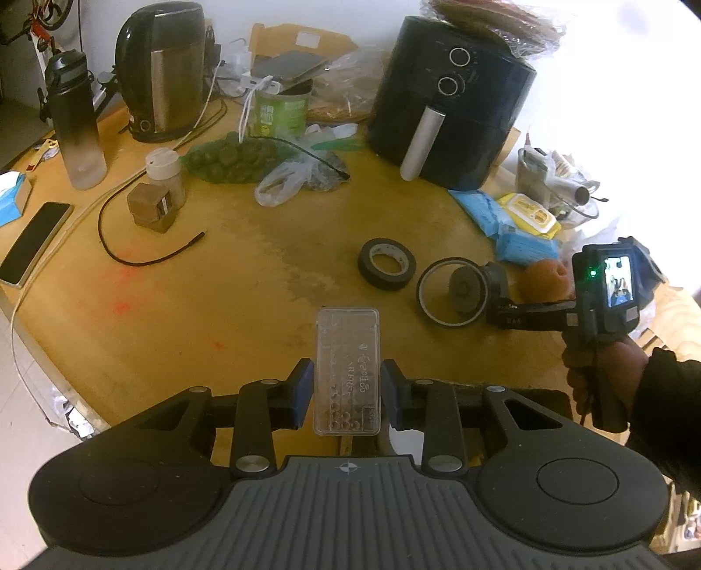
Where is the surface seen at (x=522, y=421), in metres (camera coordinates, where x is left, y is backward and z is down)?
(-0.049, -0.076, 0.036)

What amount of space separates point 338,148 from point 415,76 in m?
0.19

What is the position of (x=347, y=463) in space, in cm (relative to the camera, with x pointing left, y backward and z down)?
(0.0, -6.2, 3.6)

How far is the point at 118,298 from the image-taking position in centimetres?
30.7

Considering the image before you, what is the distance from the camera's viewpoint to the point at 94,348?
0.27 meters

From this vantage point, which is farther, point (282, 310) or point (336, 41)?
point (336, 41)

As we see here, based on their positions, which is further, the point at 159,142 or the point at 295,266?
the point at 159,142

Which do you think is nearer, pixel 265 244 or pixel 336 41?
pixel 265 244

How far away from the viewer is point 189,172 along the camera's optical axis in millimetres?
443

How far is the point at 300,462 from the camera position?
0.205 feet

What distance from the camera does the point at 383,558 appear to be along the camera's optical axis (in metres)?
0.04

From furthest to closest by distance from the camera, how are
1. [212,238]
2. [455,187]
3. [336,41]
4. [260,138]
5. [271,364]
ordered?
[336,41], [455,187], [260,138], [212,238], [271,364]

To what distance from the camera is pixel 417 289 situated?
388 millimetres

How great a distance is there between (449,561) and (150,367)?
1.060 ft

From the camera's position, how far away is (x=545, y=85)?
1.900 feet

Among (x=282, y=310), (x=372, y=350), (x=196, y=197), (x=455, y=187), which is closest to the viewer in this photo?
(x=372, y=350)

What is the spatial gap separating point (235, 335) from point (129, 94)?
0.46 meters

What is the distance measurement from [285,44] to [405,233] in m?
0.76

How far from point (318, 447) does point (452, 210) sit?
439 millimetres

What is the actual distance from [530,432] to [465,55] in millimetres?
500

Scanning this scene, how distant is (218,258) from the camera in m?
0.37

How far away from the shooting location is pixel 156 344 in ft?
0.96

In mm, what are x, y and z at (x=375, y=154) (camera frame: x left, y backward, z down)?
(-52, -582, -264)
